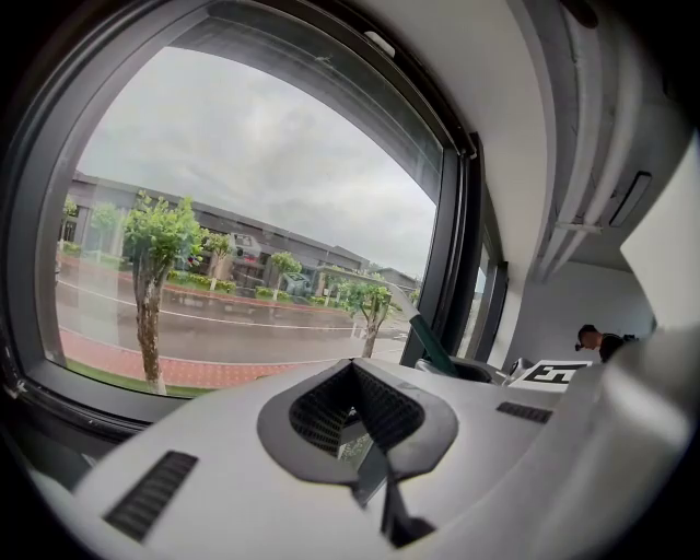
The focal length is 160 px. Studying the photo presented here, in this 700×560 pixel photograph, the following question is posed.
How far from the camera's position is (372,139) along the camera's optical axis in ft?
0.99

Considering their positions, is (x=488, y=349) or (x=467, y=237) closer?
(x=467, y=237)

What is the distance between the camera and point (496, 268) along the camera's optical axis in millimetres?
1566

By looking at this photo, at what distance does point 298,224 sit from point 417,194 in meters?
0.34

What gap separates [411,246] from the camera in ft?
1.41

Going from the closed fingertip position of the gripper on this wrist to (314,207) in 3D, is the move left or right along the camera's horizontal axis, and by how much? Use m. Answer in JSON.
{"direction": "left", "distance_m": 0.070}

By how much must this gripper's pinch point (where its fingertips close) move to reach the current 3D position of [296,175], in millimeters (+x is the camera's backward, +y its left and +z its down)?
(-131, 96, -225)

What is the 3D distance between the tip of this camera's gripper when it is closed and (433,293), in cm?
37.8

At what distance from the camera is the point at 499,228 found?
0.96 m

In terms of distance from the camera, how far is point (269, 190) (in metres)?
0.22

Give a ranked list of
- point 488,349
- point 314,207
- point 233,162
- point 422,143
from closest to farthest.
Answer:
point 233,162, point 314,207, point 422,143, point 488,349

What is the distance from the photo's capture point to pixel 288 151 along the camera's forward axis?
0.22 m

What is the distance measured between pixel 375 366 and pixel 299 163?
0.997 feet

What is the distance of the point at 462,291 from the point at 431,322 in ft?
0.39

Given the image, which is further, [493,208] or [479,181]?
[493,208]

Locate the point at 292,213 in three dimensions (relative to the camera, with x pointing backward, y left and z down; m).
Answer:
(-0.254, 0.095, -0.107)

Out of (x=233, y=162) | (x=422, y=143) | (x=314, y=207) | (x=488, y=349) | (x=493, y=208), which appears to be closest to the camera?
(x=233, y=162)

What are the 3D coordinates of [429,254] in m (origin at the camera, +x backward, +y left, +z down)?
(-0.450, -0.229, -0.071)

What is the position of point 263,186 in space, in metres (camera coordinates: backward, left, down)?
(-0.217, 0.134, -0.142)

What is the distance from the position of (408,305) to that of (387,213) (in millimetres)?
233

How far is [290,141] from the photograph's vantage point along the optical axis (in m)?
0.22

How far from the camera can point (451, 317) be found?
1.328 ft

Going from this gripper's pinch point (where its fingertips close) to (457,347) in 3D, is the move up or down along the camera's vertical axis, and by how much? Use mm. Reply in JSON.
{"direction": "down", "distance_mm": 144}

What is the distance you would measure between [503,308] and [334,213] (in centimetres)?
302.2

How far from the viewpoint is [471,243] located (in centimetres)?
40.0

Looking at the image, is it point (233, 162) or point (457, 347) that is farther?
point (457, 347)

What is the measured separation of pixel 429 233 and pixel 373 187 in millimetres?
239
